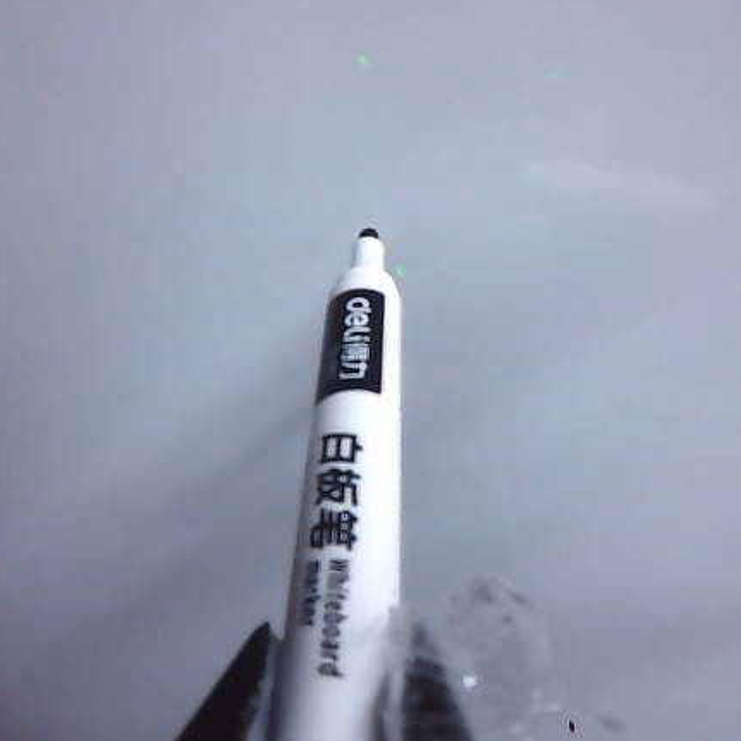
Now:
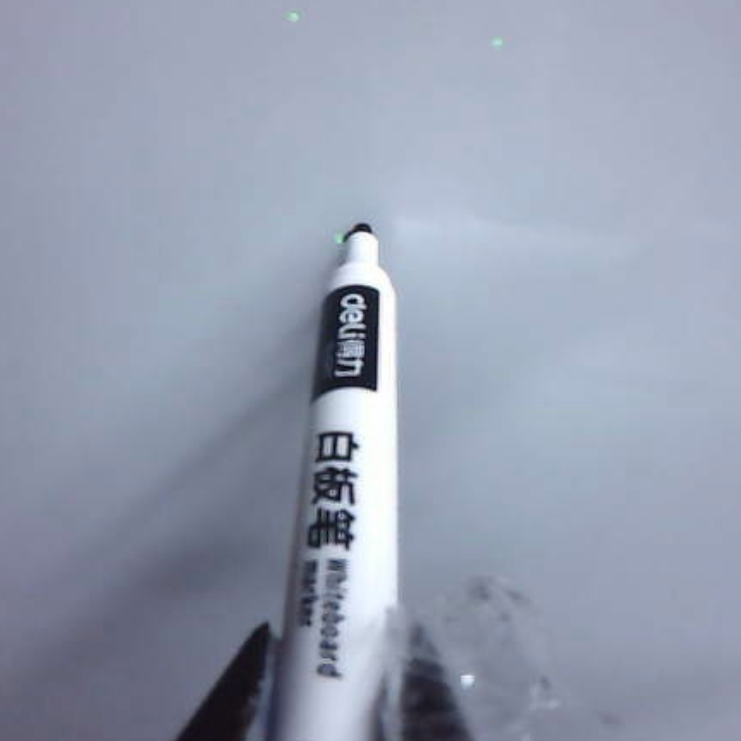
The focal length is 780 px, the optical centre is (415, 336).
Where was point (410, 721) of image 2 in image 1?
on the gripper
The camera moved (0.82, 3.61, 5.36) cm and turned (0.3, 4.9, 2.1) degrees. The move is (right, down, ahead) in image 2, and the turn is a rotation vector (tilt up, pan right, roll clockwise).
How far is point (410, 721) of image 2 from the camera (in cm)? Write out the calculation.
Match in image 1: it moves with the camera, so can't triangulate
Estimated depth ≈ 8.2 cm
